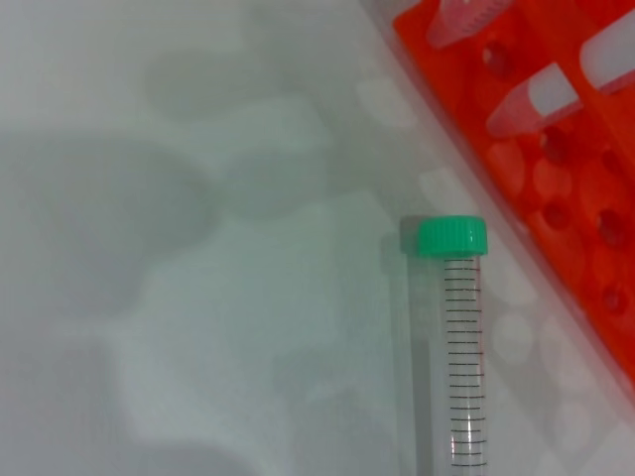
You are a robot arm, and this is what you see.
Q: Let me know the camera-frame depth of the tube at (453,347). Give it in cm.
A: Approximately 18.7 centimetres.
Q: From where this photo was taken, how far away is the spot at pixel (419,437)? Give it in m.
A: Approximately 0.177 metres.
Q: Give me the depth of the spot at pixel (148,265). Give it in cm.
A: Approximately 16.0 centimetres.
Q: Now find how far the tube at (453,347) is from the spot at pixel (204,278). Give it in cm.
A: Approximately 8.0 centimetres.
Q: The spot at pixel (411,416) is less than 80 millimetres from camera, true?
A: No.
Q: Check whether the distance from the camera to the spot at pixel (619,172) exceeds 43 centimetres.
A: No.
